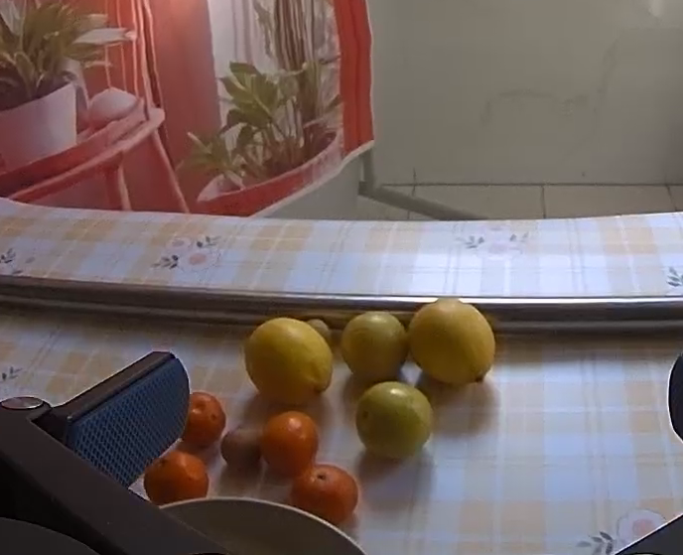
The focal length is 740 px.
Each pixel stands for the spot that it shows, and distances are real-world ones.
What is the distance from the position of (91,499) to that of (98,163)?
1013 mm

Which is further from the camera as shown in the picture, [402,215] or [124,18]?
[402,215]

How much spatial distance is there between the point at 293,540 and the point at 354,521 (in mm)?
41

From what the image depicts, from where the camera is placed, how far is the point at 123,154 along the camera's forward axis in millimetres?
1050

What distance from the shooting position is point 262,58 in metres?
1.20

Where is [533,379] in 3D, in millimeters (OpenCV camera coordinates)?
(129, 71, 491)

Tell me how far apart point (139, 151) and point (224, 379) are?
638 millimetres

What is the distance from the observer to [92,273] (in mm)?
664

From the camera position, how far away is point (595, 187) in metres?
1.61

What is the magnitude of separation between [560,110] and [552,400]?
1.20m

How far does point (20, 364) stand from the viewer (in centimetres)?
55.9

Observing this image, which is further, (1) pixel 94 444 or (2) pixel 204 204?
(2) pixel 204 204

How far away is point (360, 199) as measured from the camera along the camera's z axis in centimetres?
157.1

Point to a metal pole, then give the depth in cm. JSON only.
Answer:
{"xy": [265, 299], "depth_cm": 56.1}

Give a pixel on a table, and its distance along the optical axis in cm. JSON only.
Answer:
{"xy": [563, 443], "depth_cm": 44.3}

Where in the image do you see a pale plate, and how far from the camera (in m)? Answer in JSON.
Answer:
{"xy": [265, 527], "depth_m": 0.400}

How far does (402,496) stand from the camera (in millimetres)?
428

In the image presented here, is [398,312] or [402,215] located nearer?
[398,312]

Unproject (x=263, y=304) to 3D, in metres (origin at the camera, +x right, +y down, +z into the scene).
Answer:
(-0.059, 0.021, 0.562)

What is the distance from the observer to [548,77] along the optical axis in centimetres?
149.7
